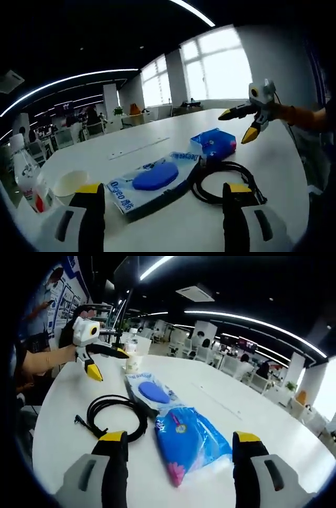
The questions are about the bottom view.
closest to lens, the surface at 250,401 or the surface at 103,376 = surface at 103,376
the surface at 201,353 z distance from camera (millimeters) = 3254
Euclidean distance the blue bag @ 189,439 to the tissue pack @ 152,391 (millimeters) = 197
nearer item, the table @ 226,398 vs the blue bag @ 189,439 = blue bag
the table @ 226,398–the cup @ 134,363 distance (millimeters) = 412
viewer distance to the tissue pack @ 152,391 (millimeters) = 313
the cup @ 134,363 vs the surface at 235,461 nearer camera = surface at 235,461
